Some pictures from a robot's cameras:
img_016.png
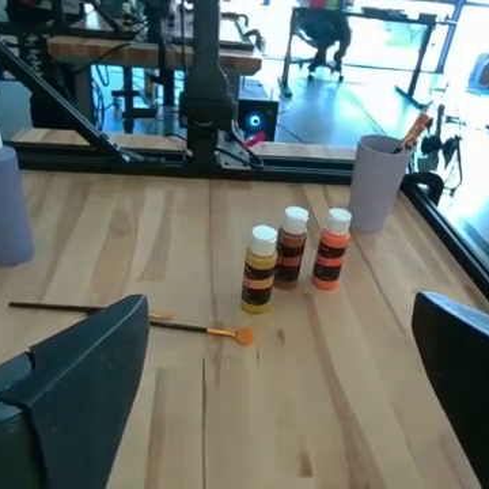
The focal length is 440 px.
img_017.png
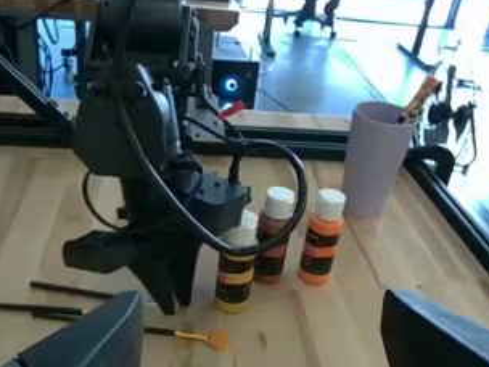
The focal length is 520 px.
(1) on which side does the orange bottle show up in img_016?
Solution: Right.
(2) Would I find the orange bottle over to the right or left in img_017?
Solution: Right.
